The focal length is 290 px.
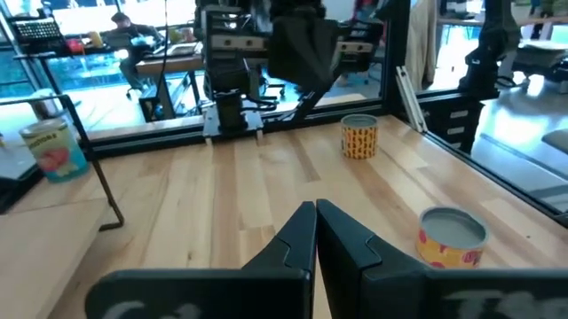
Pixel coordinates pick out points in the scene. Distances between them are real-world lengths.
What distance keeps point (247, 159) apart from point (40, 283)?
1.072 feet

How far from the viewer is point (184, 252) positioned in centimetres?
33.5

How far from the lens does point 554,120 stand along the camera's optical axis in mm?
2353

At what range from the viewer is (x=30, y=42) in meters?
3.05

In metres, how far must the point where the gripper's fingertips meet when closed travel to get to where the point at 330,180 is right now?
0.34

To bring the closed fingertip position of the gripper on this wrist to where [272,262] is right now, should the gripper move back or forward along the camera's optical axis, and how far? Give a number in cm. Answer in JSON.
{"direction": "back", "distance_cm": 4.9}

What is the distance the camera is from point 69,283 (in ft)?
1.01

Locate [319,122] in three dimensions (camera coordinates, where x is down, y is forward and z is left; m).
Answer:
(-0.088, 0.635, -0.073)

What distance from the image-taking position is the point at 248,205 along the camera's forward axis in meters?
0.41

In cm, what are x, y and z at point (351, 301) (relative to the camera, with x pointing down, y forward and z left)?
(3.2, 6.6, -1.5)

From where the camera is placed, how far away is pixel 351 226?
0.08 m

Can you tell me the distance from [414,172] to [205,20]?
14.17 inches

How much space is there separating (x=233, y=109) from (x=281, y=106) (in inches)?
5.68

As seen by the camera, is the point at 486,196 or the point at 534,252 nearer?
the point at 534,252

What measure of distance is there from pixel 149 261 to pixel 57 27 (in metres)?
3.89

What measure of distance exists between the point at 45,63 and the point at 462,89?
4.27 m

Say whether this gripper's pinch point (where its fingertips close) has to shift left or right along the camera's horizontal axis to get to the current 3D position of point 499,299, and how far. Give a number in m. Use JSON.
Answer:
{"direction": "right", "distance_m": 0.017}

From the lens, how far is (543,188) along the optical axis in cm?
160.8

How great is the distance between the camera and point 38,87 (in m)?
3.44

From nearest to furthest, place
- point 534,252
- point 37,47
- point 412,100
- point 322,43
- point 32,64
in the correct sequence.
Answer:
1. point 322,43
2. point 534,252
3. point 412,100
4. point 37,47
5. point 32,64

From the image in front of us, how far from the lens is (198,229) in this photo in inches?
14.52

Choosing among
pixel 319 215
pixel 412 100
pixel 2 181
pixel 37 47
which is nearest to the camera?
pixel 319 215

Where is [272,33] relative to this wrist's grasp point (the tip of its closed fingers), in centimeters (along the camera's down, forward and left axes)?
(-13.6, 14.9, 2.3)

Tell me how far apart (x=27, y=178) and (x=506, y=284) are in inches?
26.11

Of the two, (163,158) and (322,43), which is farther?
(163,158)

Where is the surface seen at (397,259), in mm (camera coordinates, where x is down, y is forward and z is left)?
(21, 62, -24)
